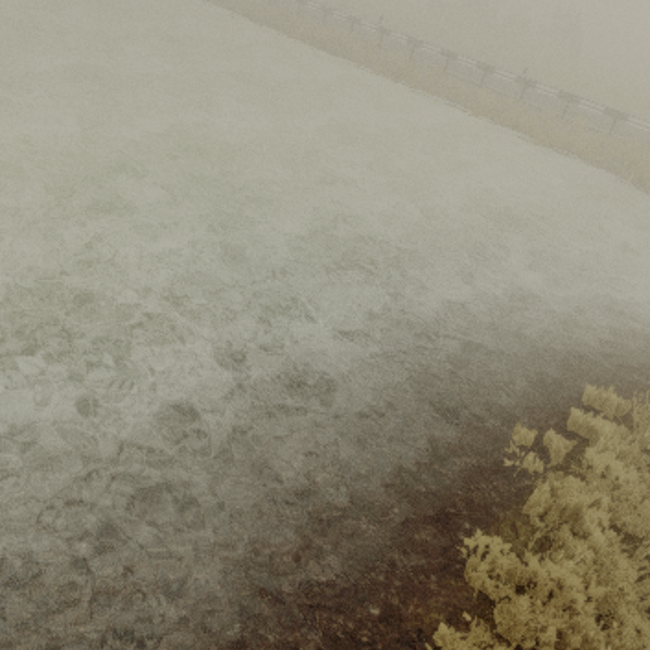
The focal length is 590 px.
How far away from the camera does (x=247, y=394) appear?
681cm

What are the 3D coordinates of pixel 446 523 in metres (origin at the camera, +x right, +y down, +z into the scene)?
(1.19, 1.94, 5.76)

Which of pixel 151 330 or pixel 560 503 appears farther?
pixel 151 330

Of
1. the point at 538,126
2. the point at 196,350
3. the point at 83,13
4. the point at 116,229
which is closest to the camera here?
the point at 196,350

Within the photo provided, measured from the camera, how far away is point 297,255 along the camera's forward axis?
1007 cm

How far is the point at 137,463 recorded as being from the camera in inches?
225

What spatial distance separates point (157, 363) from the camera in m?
7.01

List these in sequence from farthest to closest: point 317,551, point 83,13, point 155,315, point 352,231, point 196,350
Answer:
point 83,13
point 352,231
point 155,315
point 196,350
point 317,551

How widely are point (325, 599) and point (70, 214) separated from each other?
7.67 m

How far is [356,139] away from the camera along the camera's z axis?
17.1 meters

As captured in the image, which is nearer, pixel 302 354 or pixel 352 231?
pixel 302 354

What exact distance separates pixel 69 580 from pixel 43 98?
1338 centimetres

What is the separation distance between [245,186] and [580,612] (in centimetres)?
990

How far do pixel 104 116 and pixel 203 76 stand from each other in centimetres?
623

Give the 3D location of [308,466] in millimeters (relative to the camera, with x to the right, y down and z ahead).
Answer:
(-170, 1452, 6061)

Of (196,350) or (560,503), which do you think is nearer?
(560,503)

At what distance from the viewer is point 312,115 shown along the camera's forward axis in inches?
720

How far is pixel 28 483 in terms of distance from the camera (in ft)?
17.4

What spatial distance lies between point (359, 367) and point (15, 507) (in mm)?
4157

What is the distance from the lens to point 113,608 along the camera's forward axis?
450 centimetres

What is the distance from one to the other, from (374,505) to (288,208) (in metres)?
7.29

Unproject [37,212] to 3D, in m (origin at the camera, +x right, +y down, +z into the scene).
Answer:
(-4.68, -1.83, 9.65)

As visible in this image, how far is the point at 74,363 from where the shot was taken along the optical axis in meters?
6.75
